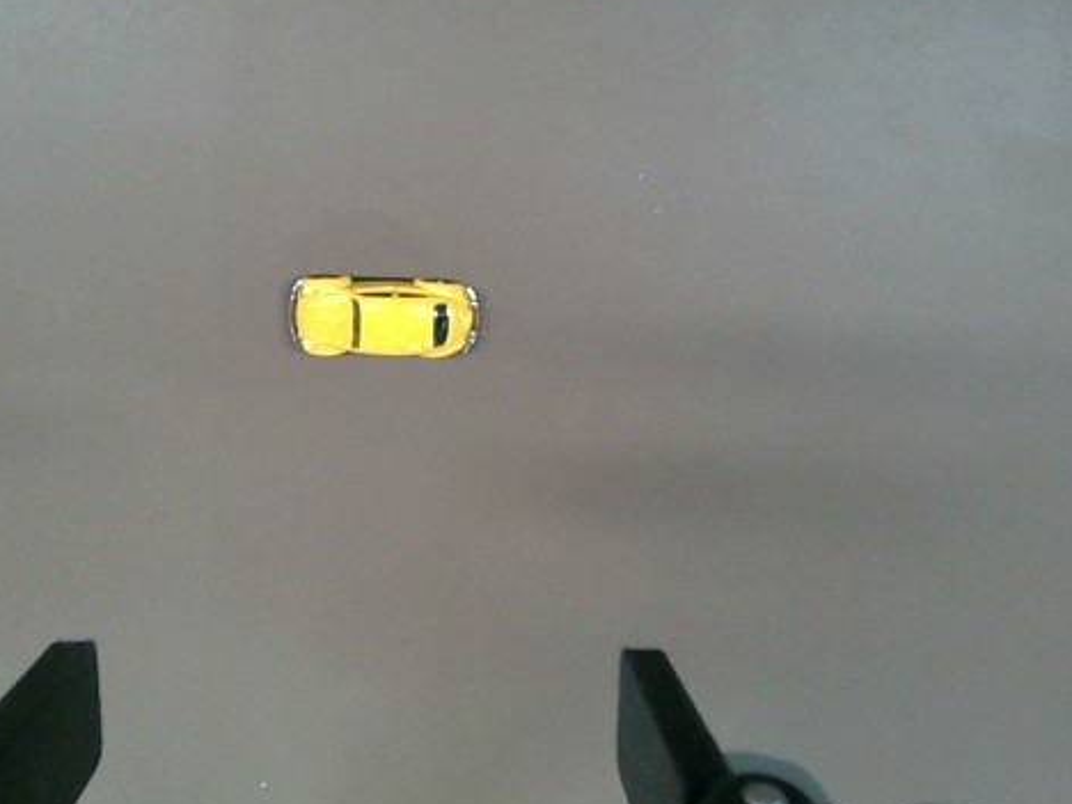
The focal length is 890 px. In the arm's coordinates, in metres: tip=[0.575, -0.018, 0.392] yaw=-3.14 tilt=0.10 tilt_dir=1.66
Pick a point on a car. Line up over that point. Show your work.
Car: pixel (381, 319)
Going straight down, the gripper lands at: (394, 317)
Offset right in the image ≈ -0.007 m
Offset up in the image ≈ -0.001 m
Image right, in the arm's axes = (cos(yaw), sin(yaw)) = (cos(-3.14), sin(-3.14)) = (-1.000, -0.002)
Image up, in the arm's axes = (-sin(yaw), cos(yaw)) = (0.002, -1.000)
Move = offset right × image right + offset up × image up = -0.007 × (-1.000, -0.002) + (-0.001) × (0.002, -1.000) = (0.007, 0.001) m
New position = tip + move = (0.575, -0.018) + (0.007, 0.001) = (0.582, -0.017) m
Length of the move = √(0.007² + 0.001²) = 0.007 m
Lined up before moving (within 0.02 m)? 0.007 < 0.02, so yes
